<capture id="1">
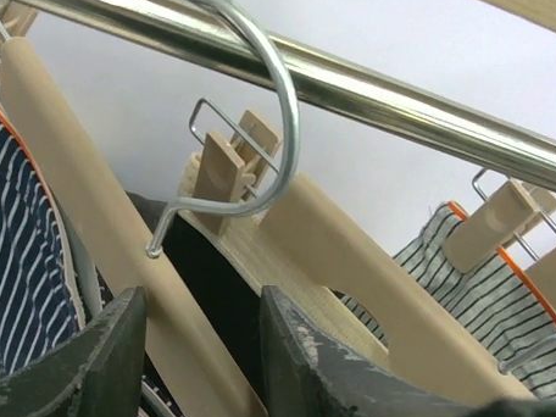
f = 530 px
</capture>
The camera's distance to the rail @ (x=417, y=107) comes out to 10.8 cm.
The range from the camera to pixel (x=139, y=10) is 9.2 cm.
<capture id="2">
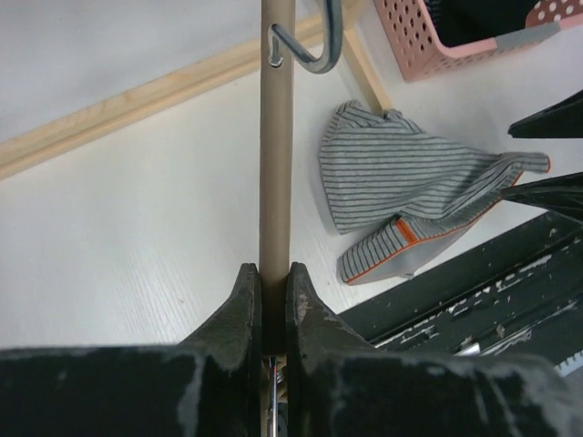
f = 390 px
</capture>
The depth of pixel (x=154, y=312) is 38.1 cm.
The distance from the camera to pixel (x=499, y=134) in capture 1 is 11.3 cm.
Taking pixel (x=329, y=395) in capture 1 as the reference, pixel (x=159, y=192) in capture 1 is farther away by 54.0 cm.
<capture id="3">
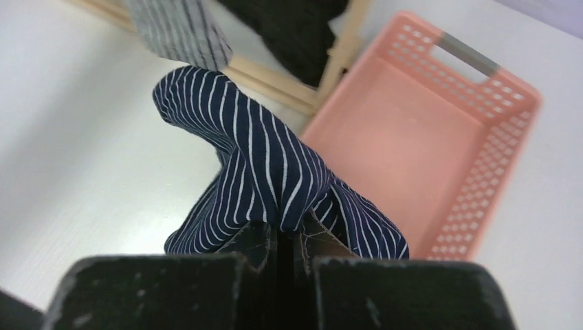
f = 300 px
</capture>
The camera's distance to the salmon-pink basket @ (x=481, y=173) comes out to 36.6 cm.
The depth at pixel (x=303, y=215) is 11.0 cm.
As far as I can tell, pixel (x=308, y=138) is 31.1 cm from the camera.
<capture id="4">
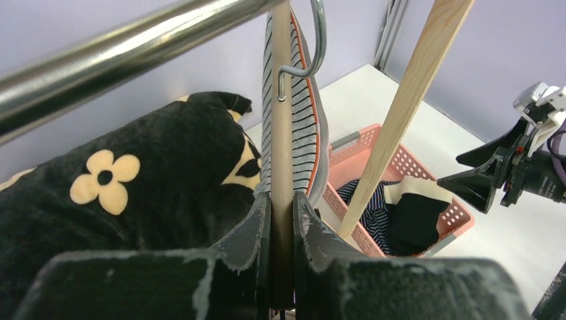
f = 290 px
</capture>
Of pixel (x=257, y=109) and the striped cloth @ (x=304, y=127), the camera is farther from pixel (x=257, y=109).
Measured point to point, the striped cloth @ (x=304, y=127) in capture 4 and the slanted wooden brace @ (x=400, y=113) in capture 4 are 19.1 cm apart.
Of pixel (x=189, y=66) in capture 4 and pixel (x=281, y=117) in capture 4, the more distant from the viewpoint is pixel (x=189, y=66) in capture 4.
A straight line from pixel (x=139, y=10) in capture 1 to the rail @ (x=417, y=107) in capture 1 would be 5.6 cm long.
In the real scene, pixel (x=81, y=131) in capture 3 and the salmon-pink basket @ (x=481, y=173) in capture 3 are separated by 50.2 cm, point to point.
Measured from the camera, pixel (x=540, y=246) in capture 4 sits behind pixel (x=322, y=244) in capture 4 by 53.1 cm.
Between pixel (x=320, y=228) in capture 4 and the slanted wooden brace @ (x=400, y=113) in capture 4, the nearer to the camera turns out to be pixel (x=320, y=228) in capture 4.
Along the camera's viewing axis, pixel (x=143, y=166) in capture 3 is 36.5 cm out.
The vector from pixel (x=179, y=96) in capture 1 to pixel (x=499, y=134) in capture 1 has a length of 45.7 cm.
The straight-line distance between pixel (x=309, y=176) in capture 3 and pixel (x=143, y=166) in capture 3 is 31.2 cm.
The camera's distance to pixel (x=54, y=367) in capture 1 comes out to 8.4 cm.
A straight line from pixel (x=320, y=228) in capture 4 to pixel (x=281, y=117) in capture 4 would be 6.1 cm long.
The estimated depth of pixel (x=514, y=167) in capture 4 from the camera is 35.1 cm.
